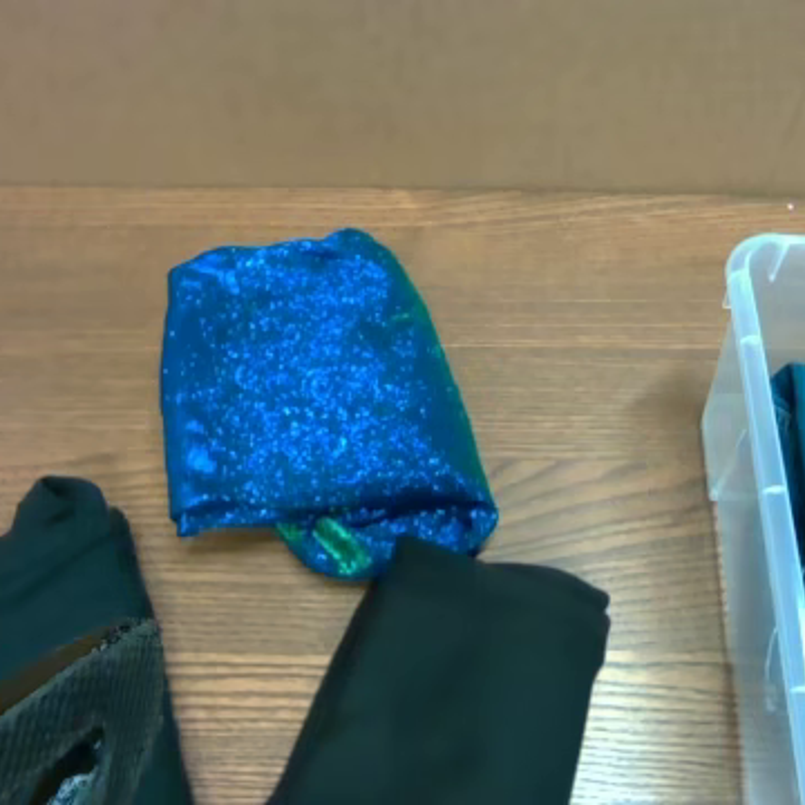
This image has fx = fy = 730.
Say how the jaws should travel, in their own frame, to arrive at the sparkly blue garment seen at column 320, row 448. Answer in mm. left by 101 mm; down by 124 mm; forward by 274 mm
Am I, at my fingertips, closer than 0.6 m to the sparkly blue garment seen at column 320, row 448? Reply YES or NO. YES
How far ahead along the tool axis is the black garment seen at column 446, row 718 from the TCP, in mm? 161 mm
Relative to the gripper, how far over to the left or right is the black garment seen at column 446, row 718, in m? left by 0.027 m
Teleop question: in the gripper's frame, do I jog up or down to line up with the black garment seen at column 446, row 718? down
